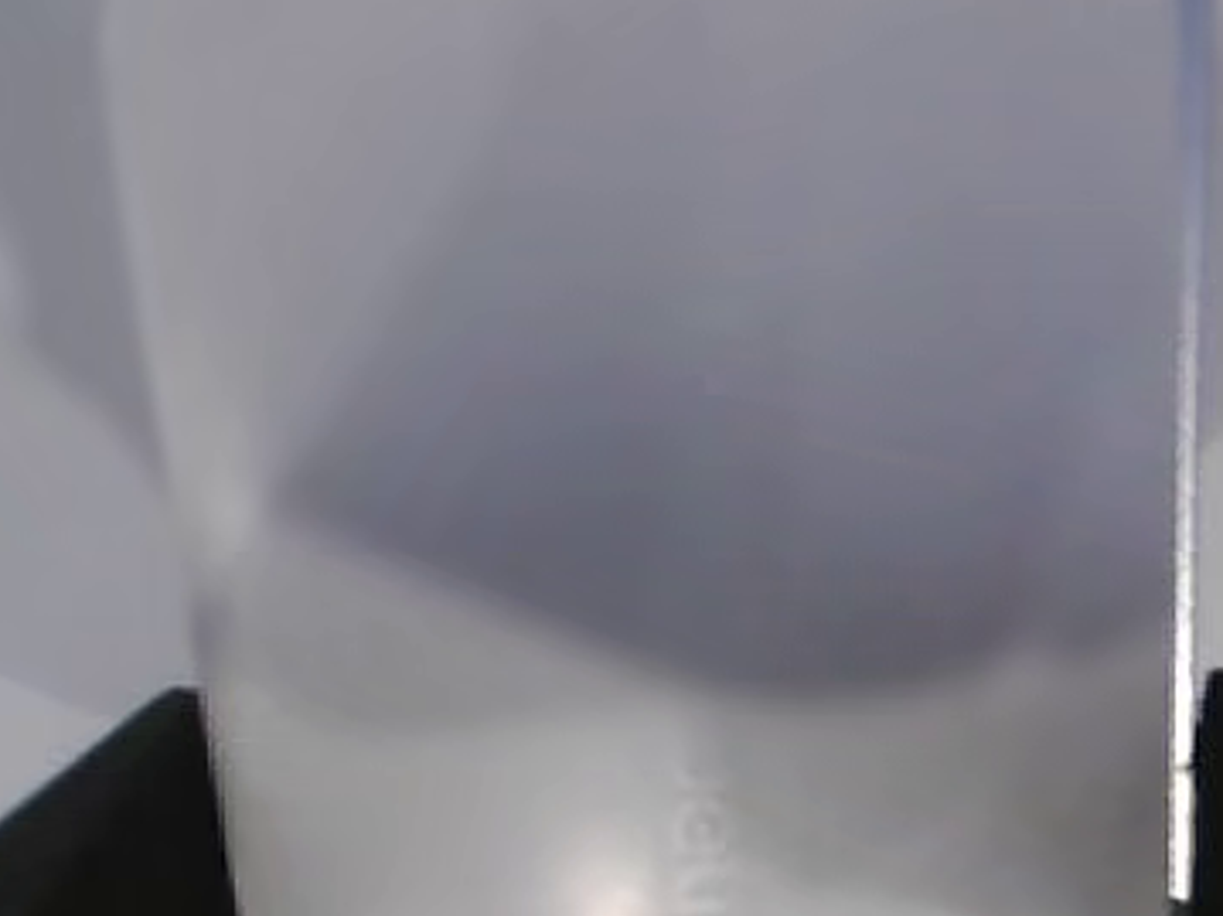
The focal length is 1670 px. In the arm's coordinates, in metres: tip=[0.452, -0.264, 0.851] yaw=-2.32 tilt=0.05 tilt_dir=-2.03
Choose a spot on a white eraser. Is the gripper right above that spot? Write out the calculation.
White eraser: pixel (662, 464)
Spot straight below the gripper: (717, 786)
Error right in the image ≈ -0.004 m
Error up in the image ≈ 0.029 m
Image right, in the arm's axes = (cos(yaw), sin(yaw)) = (cos(-2.32), sin(-2.32)) = (-0.681, -0.732)
Image up, in the arm's axes = (-sin(yaw), cos(yaw)) = (0.732, -0.681)
Move = error right * image right + error up * image up = -0.004 * (-0.681, -0.732) + 0.029 * (0.732, -0.681) = (0.024, -0.017) m
Goal = tip + move = (0.452, -0.264) + (0.024, -0.017) = (0.476, -0.281) m
Distance to move = sqrt(0.024^2 + (-0.017)^2) = 0.029 m
Lined up (within 0.02 m)? 0.029 >= 0.02, so no
